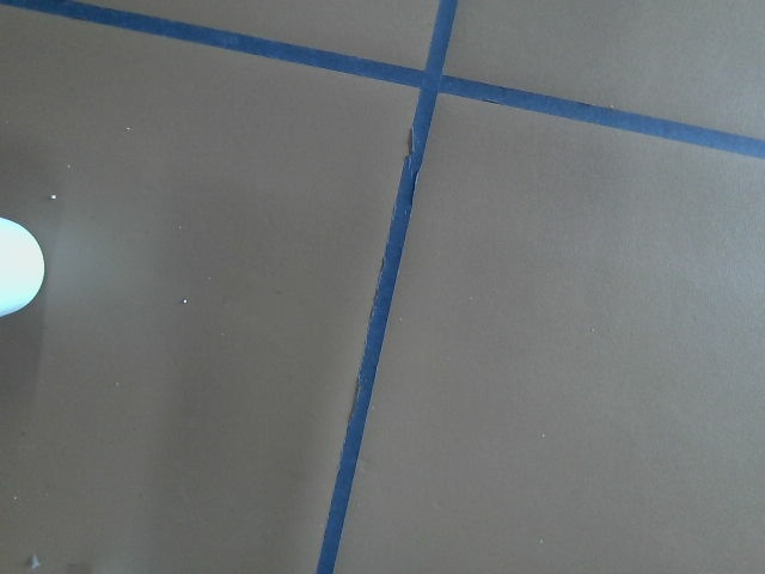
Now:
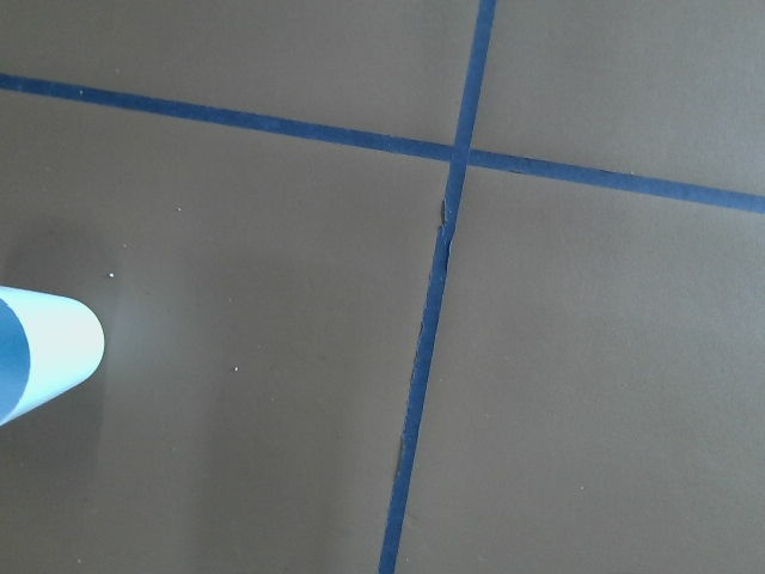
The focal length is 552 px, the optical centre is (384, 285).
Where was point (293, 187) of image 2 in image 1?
[251, 108]
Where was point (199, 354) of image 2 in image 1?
[146, 284]
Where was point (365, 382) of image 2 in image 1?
[321, 319]
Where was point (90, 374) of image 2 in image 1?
[29, 301]
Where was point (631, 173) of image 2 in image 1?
[611, 108]
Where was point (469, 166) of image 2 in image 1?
[440, 93]
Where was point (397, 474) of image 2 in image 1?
[352, 416]
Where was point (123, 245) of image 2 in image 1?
[68, 165]
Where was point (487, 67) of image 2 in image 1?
out of view
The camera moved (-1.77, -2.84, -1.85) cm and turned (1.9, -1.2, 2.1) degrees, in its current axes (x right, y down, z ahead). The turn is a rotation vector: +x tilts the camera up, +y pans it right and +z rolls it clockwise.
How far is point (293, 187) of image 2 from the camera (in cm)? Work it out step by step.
Same point in image 1: (251, 108)
Lens distortion: small
Corrected for the turn = (251, 108) rotated by (-1.9, 1.2, -2.1) degrees = (258, 133)
Shift in y = 133 − 187 = -54 px
Pixels from centre = 133 − 285 = -152 px
Depth = (focal length × move down − pixels from centre × move ahead) / shift = (552 × (-2.84) − (-152) × (-1.85)) / (-54) = (-1567.68 − 281.2) / (-54) = -1848.88 / (-54) = 34.2 cm
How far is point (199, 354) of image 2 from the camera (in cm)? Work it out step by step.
Same point in image 1: (146, 284)
Lens distortion: small
Corrected for the turn = (146, 284) rotated by (-1.9, 1.2, -2.1) degrees = (160, 311)
Shift in y = 311 − 354 = -43 px
Pixels from centre = 311 − 285 = 26 px
Depth = (focal length × move down − pixels from centre × move ahead) / shift = (552 × (-2.84) − 26 × (-1.85)) / (-43) = (-1567.68 − (-48.1)) / (-43) = -1519.58 / (-43) = 35.3 cm
